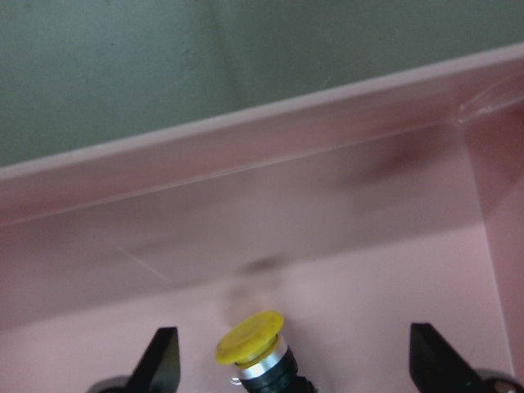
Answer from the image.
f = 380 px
<question>How wide is the yellow cap where the fingers would close on it? In inches, please. Format: JSON</question>
<answer>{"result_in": 1.5}</answer>
<question>How much distance separates the camera from the yellow cap? In inches, please. Format: JSON</question>
<answer>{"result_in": 7.1}</answer>
